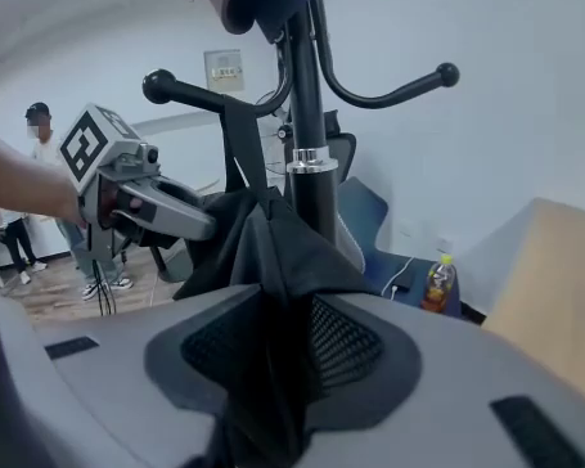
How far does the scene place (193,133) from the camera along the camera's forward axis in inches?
79.13

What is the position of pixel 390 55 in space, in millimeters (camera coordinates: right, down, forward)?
(585, -989, 754)

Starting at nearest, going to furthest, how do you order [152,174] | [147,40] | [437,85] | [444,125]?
[437,85] < [152,174] < [444,125] < [147,40]

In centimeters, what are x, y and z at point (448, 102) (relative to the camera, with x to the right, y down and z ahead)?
(75.0, -57.8, 63.4)

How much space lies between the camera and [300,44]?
4.76 inches

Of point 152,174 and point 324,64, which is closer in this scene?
point 324,64

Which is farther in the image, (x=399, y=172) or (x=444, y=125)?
(x=399, y=172)

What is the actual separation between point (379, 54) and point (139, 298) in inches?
105.95

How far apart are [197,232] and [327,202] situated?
0.13 m

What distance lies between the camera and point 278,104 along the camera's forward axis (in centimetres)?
13.8

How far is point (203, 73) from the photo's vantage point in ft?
5.62

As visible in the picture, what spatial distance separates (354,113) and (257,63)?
5.774 feet

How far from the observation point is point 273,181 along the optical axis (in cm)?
257.7

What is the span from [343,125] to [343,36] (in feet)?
2.27

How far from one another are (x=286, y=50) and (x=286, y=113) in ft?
5.60

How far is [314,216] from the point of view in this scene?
203 mm

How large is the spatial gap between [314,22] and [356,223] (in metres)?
0.69

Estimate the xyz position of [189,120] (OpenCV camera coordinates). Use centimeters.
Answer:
(-127.1, -134.0, 191.9)

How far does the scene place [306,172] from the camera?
0.18 m

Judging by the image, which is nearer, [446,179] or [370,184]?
[446,179]

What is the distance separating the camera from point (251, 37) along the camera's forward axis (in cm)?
169.4

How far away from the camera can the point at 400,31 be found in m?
0.62

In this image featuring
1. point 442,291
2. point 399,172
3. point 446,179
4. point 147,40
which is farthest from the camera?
point 147,40
